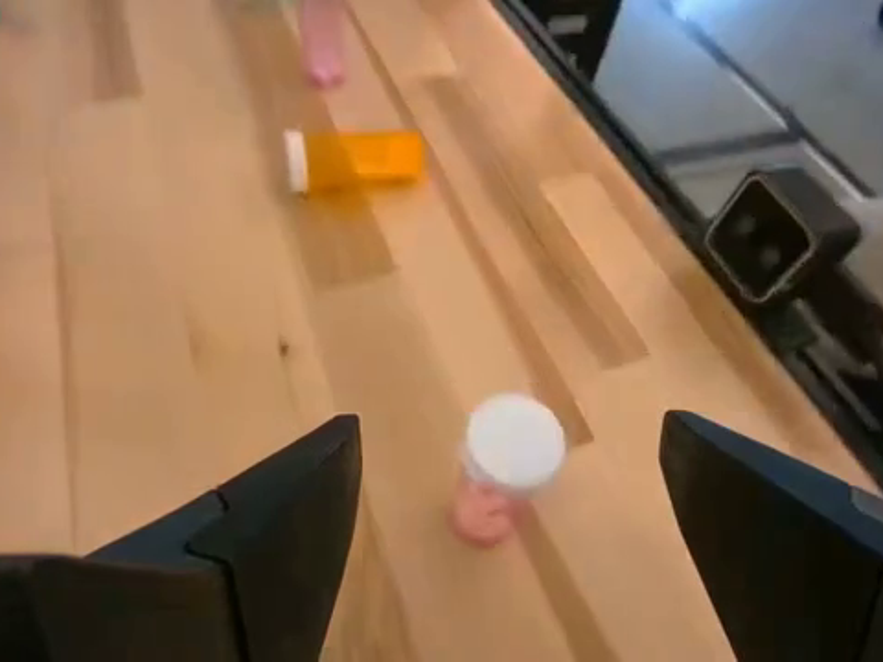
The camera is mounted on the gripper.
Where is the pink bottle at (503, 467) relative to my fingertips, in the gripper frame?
1 millimetre to the right, 28 millimetres down, 35 millimetres forward
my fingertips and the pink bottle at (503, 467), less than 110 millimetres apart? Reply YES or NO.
YES
